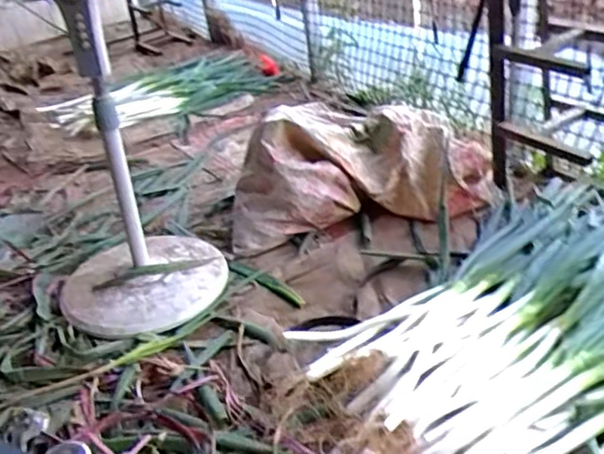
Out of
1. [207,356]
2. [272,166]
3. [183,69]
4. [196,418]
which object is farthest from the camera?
[183,69]

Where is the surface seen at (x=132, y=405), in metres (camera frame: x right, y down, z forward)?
(-0.271, 0.286, 0.962)

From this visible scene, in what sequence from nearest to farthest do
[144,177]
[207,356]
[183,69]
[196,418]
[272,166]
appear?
[196,418] → [207,356] → [272,166] → [144,177] → [183,69]

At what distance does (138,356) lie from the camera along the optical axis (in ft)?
3.387

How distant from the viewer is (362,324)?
1.120 meters

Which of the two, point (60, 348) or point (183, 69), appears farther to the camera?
point (183, 69)

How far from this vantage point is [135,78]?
147.5 centimetres

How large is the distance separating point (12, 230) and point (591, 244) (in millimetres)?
1132

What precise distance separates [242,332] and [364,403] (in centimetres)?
27.0

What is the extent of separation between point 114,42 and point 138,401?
0.954m

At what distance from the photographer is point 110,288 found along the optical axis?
1.105 metres

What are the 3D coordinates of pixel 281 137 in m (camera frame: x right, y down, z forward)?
(-0.043, -0.187, 1.258)

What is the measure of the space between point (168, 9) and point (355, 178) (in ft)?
2.059

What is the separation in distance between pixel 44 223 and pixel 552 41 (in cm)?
108.5

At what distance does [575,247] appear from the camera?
1.187 meters

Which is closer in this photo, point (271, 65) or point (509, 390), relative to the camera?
point (509, 390)

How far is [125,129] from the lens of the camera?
1425 millimetres

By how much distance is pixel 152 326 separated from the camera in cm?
109.1

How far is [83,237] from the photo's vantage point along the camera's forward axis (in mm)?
1219

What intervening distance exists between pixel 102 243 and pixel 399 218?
669 mm

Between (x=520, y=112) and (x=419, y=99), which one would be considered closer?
(x=520, y=112)

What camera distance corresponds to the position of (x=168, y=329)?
109.7 cm

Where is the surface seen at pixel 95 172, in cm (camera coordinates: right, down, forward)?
(-46.4, -12.3, 134.6)
